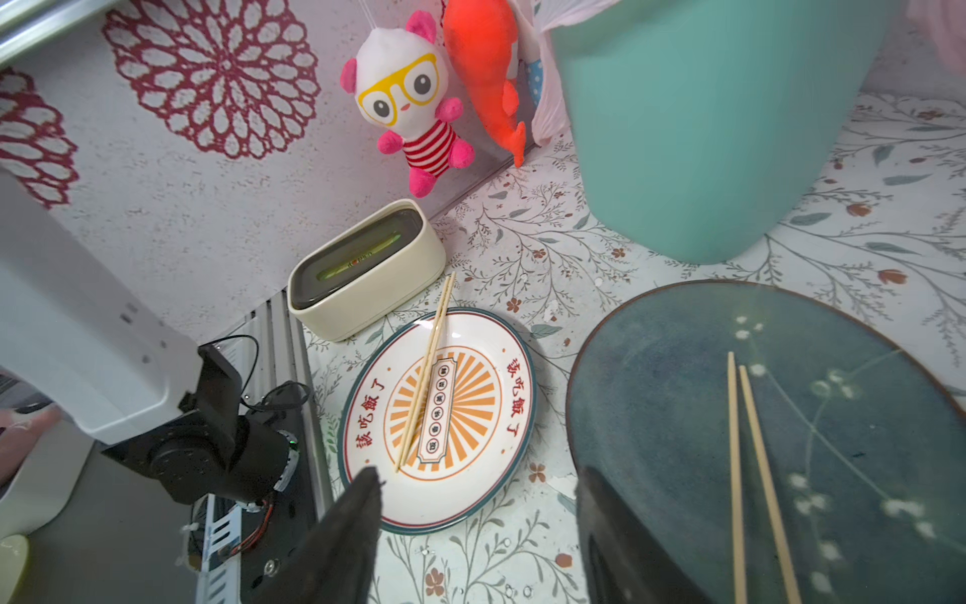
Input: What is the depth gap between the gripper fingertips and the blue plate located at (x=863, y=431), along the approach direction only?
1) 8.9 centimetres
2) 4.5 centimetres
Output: 1
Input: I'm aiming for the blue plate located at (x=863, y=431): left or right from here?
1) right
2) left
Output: 1
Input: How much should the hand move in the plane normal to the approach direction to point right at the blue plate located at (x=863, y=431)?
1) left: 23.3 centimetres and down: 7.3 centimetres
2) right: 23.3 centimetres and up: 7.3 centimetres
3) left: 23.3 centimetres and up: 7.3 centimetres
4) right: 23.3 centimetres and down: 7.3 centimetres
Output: 4
